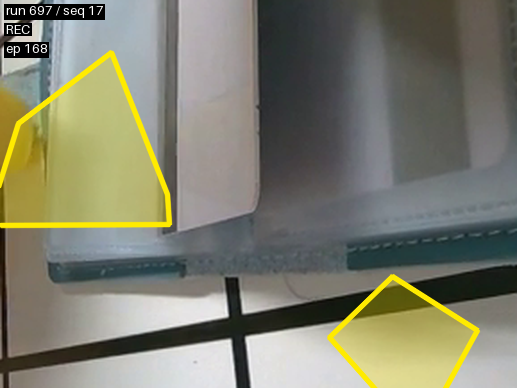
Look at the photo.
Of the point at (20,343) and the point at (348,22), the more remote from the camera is the point at (20,343).
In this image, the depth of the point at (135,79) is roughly 138 millimeters.
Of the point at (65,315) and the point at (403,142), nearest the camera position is the point at (403,142).
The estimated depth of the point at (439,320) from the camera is 103 millimeters.
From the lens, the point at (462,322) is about 101 millimeters away.
